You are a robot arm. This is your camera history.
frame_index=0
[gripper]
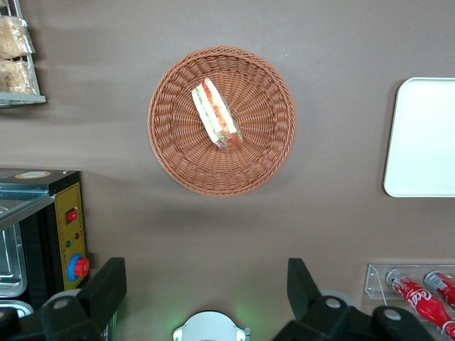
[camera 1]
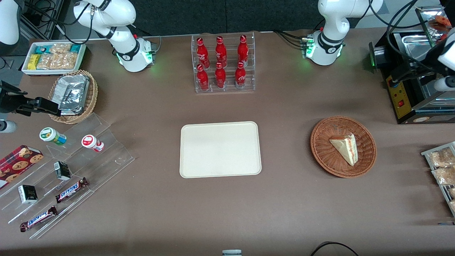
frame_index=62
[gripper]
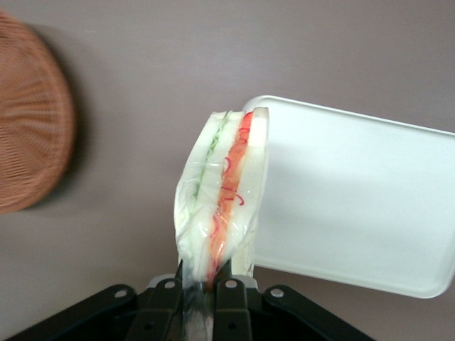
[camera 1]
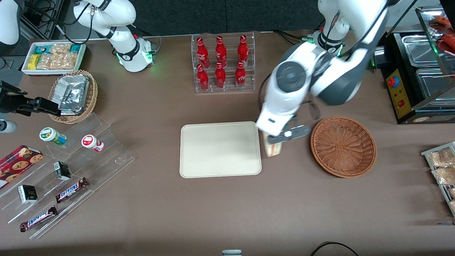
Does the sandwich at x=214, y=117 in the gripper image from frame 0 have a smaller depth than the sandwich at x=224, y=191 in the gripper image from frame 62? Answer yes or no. No.
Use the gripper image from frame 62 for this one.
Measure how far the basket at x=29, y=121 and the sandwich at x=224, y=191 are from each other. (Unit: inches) 16.2 inches.
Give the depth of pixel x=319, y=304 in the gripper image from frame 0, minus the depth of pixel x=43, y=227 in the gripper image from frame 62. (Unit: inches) -14.5 inches.
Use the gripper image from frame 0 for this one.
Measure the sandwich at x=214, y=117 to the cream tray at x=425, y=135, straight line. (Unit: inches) 19.0 inches.
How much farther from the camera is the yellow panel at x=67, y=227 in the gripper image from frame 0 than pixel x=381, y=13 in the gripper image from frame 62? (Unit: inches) 7.7 inches.
